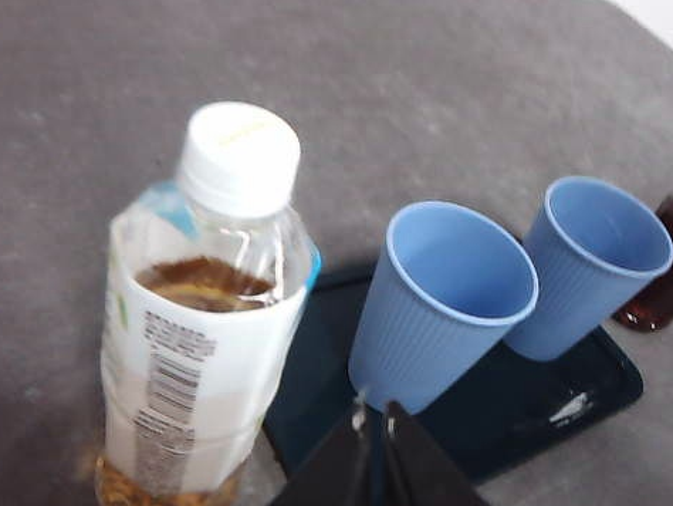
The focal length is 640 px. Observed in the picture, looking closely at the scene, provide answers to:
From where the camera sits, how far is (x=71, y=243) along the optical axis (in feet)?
1.325

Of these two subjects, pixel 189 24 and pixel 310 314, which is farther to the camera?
pixel 189 24

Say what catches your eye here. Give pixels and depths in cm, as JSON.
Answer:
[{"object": "pale tea bottle", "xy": [203, 326], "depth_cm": 18.4}]

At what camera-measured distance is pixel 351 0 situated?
75.7cm

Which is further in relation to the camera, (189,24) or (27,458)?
(189,24)

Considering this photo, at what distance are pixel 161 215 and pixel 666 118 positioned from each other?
77.2cm

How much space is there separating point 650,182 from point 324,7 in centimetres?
40.0

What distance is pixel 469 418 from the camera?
388 mm

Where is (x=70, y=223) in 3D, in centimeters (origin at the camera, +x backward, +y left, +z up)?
(-41.4, 16.5, 1.8)

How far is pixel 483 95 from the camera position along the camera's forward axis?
68.9 centimetres

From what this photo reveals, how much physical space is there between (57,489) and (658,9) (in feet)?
4.133

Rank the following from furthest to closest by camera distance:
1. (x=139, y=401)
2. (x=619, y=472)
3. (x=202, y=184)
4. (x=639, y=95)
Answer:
(x=639, y=95) > (x=619, y=472) > (x=139, y=401) > (x=202, y=184)

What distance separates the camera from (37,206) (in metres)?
0.417

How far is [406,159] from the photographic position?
56.5 centimetres

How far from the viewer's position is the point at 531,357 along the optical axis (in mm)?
433

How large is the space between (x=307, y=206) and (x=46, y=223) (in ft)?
0.573

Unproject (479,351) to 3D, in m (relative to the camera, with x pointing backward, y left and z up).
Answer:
(-0.320, -0.072, -0.050)

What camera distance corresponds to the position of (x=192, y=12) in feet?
2.076
